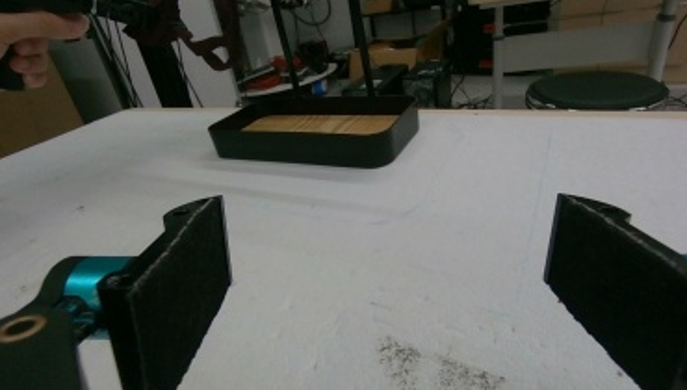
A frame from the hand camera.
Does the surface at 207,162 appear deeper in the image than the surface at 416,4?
nope
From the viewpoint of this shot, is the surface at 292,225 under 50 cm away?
yep
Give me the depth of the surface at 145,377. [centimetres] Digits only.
6.5
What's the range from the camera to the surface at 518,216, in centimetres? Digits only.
24.5
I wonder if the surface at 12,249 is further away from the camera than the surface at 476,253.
yep
